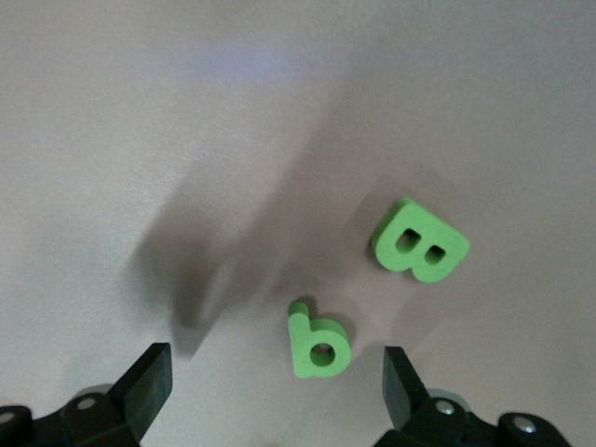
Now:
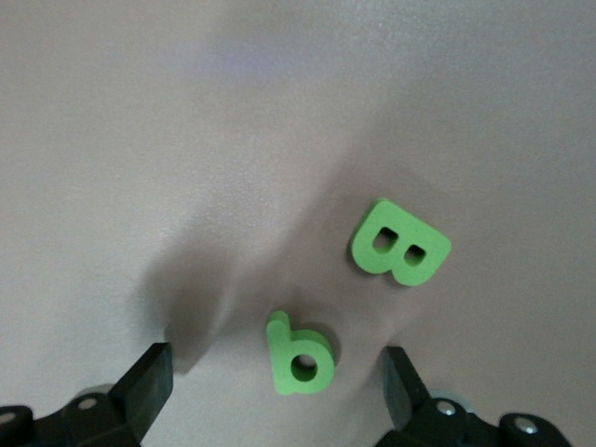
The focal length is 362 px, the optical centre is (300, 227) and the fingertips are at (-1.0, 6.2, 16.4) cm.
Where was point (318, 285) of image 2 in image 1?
[337, 278]
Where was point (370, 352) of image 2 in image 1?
[385, 340]
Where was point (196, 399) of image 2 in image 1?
[199, 377]
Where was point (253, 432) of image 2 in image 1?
[269, 407]
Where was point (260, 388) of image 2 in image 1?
[276, 368]
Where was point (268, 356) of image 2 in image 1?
[287, 344]
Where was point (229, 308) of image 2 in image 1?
[239, 295]
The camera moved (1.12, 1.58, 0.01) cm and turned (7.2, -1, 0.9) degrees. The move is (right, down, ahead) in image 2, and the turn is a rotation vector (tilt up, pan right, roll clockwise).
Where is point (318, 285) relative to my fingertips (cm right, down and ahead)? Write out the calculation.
Match in image 1: (337, 278)
Lens distortion: small
With the camera's turn undone = (337, 278) rotated by (-7.2, 1, -0.9) degrees = (346, 325)
Disparity in y = 325 − 285 = 40 px
Pixels from centre = 325 − 227 = 98 px
Depth = (focal length × move down − pixels from centre × move ahead) ÷ disparity = (362 × 1.58 − 98 × 0.01) ÷ 40 = (571.96 − 0.98) ÷ 40 = 570.98 ÷ 40 = 14.3 cm
Right of the camera = (x − centre x) × depth ÷ focal length = (318 − 300) × 14.3 ÷ 362 = 0.7 cm
Down from the camera = (y − centre y) × depth ÷ focal length = (285 − 227) × 14.3 ÷ 362 = 2.3 cm
From the fingertips = (right, down, depth) − fingertips = (0.7, 2.3, 14.3) − (-1.0, 6.2, 16.4) = (1.7, -3.9, -2.1) cm
Between the fingers? no
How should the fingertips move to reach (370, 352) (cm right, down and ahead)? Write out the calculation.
Match in image 1: (385, 340)
Lens distortion: small
With the camera's turn undone = (385, 340) rotated by (-7.2, 1, -0.9) degrees = (398, 391)
Disparity in y = 391 − 352 = 39 px
Pixels from centre = 391 − 227 = 164 px
Depth = (focal length × move down − pixels from centre × move ahead) ÷ disparity = (362 × 1.58 − 164 × 0.01) ÷ 39 = (571.96 − 1.64) ÷ 39 = 570.32 ÷ 39 = 14.6 cm
Right of the camera = (x − centre x) × depth ÷ focal length = (370 − 300) × 14.6 ÷ 362 = 2.8 cm
Down from the camera = (y − centre y) × depth ÷ focal length = (352 − 227) × 14.6 ÷ 362 = 5.0 cm
From the fingertips = (right, down, depth) − fingertips = (2.8, 5.0, 14.6) − (-1.0, 6.2, 16.4) = (3.8, -1.2, -1.8) cm
Between the fingers? maybe
